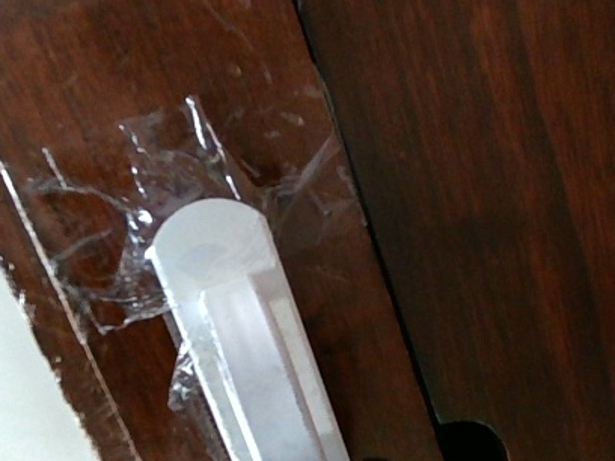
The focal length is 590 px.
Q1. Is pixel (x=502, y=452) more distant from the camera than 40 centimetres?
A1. No.

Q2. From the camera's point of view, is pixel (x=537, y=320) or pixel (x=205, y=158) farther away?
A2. Pixel (x=537, y=320).

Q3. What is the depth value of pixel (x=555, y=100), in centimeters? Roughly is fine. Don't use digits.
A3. Eighteen centimetres.

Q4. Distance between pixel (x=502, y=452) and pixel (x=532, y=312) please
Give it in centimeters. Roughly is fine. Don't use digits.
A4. Five centimetres.

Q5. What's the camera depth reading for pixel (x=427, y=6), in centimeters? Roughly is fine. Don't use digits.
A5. Seventeen centimetres.

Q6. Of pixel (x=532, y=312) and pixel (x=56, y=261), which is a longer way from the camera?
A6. Pixel (x=532, y=312).

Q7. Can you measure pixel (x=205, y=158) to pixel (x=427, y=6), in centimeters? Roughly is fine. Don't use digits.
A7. Eight centimetres.

